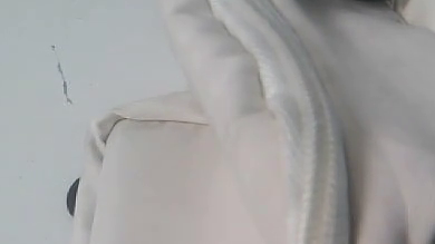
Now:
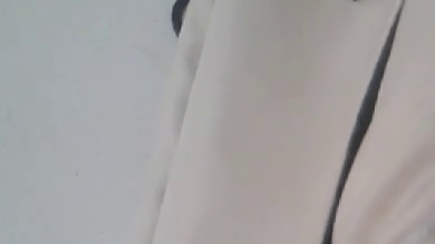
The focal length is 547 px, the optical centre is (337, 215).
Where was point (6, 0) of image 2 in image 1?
out of view
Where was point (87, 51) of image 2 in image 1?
out of view
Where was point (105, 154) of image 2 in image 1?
out of view
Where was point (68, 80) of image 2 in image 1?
out of view
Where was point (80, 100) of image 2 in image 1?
out of view
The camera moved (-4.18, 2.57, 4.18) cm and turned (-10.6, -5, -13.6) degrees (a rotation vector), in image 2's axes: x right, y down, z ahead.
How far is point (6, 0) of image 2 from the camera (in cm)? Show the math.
Same point in image 1: out of view, so can't triangulate
Depth ≈ 24.5 cm
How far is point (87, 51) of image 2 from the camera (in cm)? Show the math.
Same point in image 1: out of view, so can't triangulate
Depth ≈ 25.4 cm
